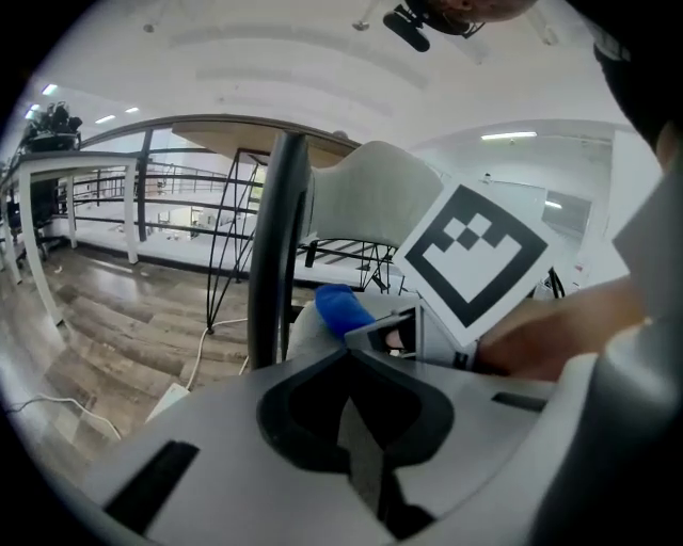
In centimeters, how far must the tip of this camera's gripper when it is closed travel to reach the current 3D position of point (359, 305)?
9.7

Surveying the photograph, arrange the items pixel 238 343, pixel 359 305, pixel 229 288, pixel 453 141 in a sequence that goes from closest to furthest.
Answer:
1. pixel 359 305
2. pixel 238 343
3. pixel 229 288
4. pixel 453 141

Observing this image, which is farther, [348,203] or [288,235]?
[348,203]

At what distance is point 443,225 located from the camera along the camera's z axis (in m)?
0.073

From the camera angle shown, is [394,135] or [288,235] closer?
[288,235]

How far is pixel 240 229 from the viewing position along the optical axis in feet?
3.386

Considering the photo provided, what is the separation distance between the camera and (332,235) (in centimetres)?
31.9

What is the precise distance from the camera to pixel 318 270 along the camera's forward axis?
1202mm

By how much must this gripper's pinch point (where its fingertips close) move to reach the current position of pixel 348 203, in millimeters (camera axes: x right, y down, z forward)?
(1, -198, 207)

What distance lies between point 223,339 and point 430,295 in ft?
2.551

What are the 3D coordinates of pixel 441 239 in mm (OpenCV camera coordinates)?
(49, -17, 74)

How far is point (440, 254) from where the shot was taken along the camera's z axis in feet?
0.241

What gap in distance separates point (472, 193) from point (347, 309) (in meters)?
0.166

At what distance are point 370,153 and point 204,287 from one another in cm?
106.6

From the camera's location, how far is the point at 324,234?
0.294 meters

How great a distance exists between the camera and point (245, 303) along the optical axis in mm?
792

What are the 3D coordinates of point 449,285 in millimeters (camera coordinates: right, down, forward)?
(50, 6, 69)

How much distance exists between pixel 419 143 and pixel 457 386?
351.8 cm

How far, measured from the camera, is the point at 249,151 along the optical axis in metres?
0.398

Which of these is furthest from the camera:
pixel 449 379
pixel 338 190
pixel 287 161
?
pixel 338 190

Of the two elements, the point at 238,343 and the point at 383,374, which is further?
the point at 238,343

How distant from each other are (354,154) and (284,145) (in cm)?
30.0

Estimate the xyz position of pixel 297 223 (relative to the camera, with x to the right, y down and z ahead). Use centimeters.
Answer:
(-5.5, -5.9, 18.2)

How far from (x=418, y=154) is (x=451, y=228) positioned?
13.491 ft

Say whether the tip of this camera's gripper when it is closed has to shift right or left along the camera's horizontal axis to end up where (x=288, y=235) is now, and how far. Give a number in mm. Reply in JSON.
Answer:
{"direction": "left", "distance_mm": 43}

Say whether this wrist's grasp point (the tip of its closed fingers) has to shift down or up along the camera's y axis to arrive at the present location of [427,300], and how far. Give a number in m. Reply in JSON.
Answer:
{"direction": "up", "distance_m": 0.039}

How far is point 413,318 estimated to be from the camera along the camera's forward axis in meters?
0.104
